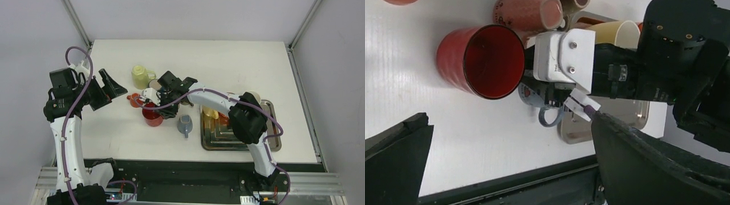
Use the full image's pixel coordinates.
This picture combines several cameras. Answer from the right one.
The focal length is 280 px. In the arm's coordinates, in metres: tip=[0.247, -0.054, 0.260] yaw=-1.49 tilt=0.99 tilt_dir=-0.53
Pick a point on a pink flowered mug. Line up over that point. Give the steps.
Pink flowered mug: pixel (528, 12)
Spot straight below the gripper: (378, 79)
Gap right in the image ≈ 0.167 m
Gap up in the image ≈ 0.083 m
Image right, in the arm's axes = (cos(yaw), sin(yaw)) = (cos(-1.49), sin(-1.49)) = (0.081, -0.997)
Image up, in the arm's axes = (-sin(yaw), cos(yaw)) = (0.997, 0.081)
Move = gap right · image right + gap up · image up = 0.167 · (0.081, -0.997) + 0.083 · (0.997, 0.081) = (0.096, -0.160) m
Goal = tip + move = (0.247, -0.054) + (0.096, -0.160) = (0.343, -0.214) m
Distance to move = √(0.096² + (-0.160)²) = 0.187 m
Lined up already (within 0.02 m)? 0.187 ≥ 0.02, so no
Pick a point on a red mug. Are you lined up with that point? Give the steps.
Red mug: pixel (483, 61)
Spot straight below the gripper: (378, 79)
Gap right in the image ≈ 0.142 m
Gap up in the image ≈ 0.017 m
Image right, in the arm's axes = (cos(yaw), sin(yaw)) = (cos(-1.49), sin(-1.49)) = (0.081, -0.997)
Image up, in the arm's axes = (-sin(yaw), cos(yaw)) = (0.997, 0.081)
Move = gap right · image right + gap up · image up = 0.142 · (0.081, -0.997) + 0.017 · (0.997, 0.081) = (0.028, -0.140) m
Goal = tip + move = (0.247, -0.054) + (0.028, -0.140) = (0.275, -0.194) m
Distance to move = √(0.028² + (-0.140)²) = 0.143 m
Lined up (within 0.02 m)? 0.143 ≥ 0.02, so no
